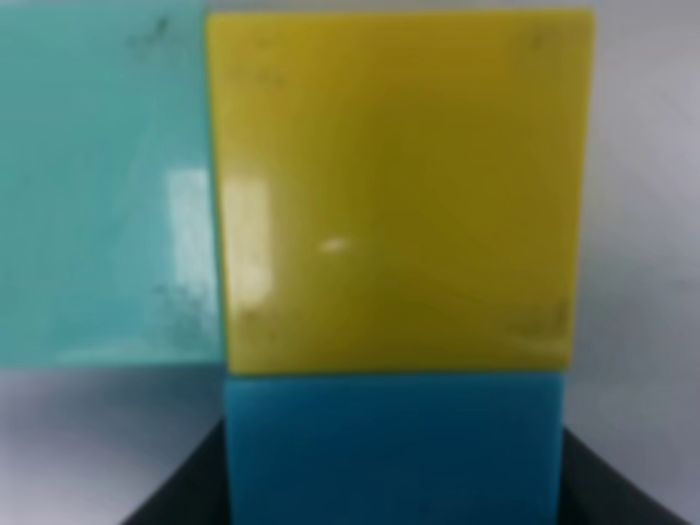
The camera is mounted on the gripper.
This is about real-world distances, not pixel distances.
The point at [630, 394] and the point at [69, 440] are 11.0 centimeters apart.
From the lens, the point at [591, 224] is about 12.2 centimeters away.
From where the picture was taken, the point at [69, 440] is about 13.5 centimeters away.
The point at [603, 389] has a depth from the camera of 12.8 centimeters.
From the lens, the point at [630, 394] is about 12.8 centimeters away.
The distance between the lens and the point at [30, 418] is 13.3 centimeters.
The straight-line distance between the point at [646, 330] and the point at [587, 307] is 1.2 centimeters.
